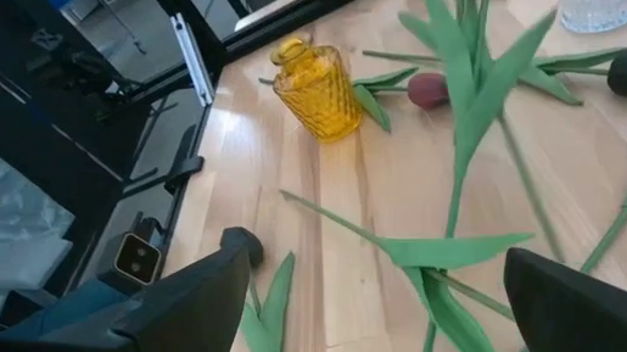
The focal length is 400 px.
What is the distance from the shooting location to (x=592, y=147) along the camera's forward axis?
261 millimetres

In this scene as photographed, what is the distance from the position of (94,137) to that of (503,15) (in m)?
2.695

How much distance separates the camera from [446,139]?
335mm

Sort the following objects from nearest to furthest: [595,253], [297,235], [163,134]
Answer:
[595,253]
[297,235]
[163,134]

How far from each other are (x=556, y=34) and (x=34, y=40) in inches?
29.79

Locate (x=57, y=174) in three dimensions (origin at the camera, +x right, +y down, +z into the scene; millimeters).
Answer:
(-1384, -4, 2235)

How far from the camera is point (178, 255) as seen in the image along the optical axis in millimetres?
411

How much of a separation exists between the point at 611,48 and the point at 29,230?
7.472 ft

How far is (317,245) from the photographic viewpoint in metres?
0.327

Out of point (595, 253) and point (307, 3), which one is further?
point (307, 3)

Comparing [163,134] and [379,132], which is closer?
[379,132]

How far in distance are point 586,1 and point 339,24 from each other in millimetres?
342

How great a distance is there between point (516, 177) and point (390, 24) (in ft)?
1.041

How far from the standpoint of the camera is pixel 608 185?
0.238m

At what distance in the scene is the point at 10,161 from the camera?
2.034 meters

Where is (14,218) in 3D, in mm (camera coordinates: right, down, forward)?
(-1364, 197, 1884)

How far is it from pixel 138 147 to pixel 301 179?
9.109 feet

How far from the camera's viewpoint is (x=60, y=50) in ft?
2.262

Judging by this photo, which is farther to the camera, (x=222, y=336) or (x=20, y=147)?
(x=20, y=147)

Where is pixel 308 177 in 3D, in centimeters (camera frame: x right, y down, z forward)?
(-0.4, 0.1, 39.3)

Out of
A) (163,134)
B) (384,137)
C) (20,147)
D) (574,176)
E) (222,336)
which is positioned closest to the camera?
(222,336)

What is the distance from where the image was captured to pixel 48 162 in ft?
7.292

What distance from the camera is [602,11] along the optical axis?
319 mm
